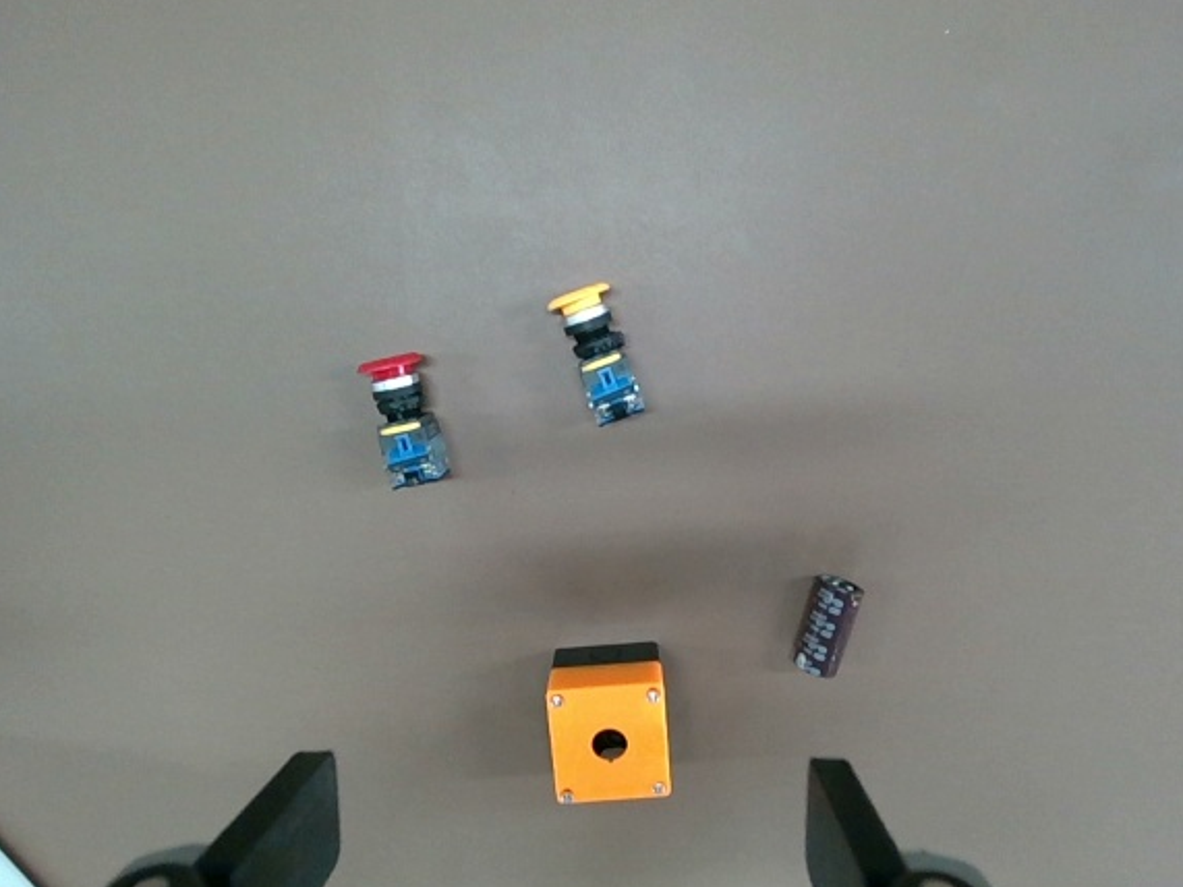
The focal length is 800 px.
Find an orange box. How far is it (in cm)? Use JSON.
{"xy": [608, 689], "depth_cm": 48.8}
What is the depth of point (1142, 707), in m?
0.564
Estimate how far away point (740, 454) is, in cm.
51.6
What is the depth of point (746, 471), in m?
0.519
